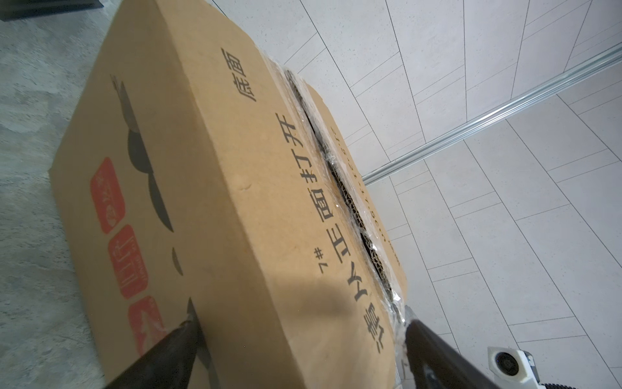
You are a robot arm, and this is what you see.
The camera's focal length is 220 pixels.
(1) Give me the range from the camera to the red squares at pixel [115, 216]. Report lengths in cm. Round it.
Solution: 13
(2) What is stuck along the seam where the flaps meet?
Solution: Clear packing tape.
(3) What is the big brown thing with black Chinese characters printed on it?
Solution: It is a cardboard box.
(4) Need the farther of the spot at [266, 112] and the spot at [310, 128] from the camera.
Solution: spot at [310, 128]
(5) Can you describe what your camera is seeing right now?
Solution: A brown cardboard box with black Chinese writing and red symbols fills much of the tilted view, with dark gripper fingers at the bottom edge and a pale panelled surface behind it.
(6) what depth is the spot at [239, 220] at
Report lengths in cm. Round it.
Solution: 8
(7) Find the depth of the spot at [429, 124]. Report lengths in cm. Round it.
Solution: 72
